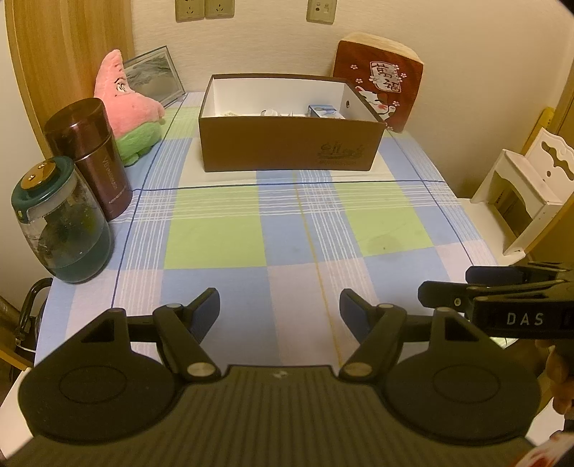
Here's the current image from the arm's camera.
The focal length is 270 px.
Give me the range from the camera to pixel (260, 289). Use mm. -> 347
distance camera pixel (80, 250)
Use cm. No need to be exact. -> 28
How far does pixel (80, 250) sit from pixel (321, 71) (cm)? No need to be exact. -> 81
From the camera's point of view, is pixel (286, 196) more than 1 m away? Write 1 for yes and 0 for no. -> 0
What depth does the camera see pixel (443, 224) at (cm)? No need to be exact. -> 46
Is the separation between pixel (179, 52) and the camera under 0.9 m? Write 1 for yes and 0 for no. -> 1
